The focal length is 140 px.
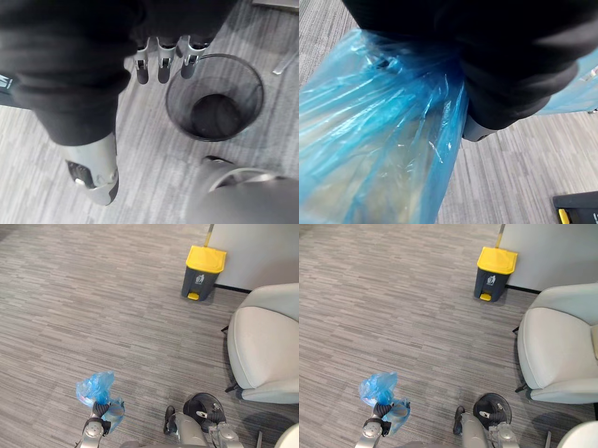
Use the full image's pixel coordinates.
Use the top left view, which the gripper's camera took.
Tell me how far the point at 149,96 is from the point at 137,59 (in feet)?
1.958

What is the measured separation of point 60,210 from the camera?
0.814m

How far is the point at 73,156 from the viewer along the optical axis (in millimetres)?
63

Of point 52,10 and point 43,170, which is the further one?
point 43,170

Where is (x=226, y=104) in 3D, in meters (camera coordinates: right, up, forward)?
(0.310, 0.047, 0.547)

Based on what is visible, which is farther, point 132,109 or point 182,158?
point 132,109

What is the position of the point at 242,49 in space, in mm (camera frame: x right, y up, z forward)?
(392, 273, 575)

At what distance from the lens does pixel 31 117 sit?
46.26 inches

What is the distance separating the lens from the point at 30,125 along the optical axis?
1.152 m

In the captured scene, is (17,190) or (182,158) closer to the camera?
(182,158)

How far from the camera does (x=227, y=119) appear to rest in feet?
1.752

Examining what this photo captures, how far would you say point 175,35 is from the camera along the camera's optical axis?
7.8 centimetres

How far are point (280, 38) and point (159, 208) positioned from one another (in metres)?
0.811

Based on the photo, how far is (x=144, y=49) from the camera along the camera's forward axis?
11.2cm

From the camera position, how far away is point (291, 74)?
1.607 ft

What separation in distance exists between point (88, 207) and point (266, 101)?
0.929 metres

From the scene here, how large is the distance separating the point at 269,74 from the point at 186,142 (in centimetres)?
39.4
